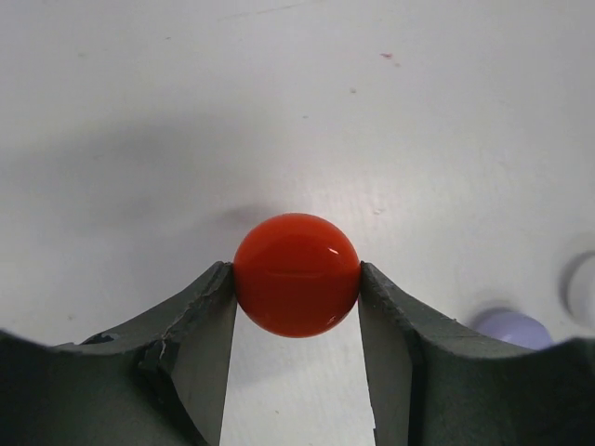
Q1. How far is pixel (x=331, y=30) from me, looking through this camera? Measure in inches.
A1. Approximately 8 in

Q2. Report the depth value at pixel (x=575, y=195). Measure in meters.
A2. Approximately 0.22 m

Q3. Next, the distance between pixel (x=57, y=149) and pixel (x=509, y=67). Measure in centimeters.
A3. Approximately 25 cm

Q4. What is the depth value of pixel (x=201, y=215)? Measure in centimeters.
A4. Approximately 19 cm

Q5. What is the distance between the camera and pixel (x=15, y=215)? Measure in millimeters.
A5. Approximately 172 mm

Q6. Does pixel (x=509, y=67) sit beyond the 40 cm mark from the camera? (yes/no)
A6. No

